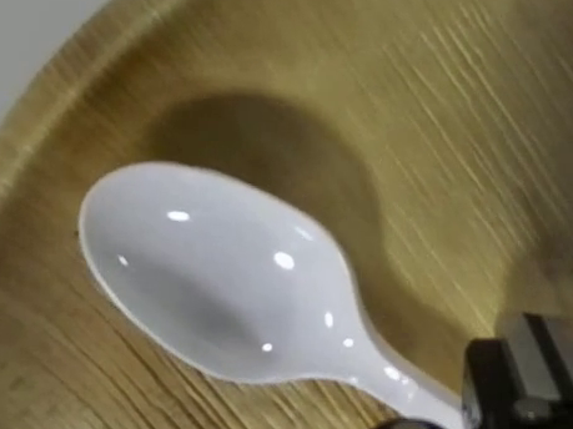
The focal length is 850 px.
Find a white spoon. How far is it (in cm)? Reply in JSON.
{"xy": [222, 277], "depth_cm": 17.3}
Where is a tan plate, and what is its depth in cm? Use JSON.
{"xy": [427, 85], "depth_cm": 17.3}
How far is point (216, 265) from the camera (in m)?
0.172
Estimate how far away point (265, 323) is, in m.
0.175
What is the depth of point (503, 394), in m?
0.132
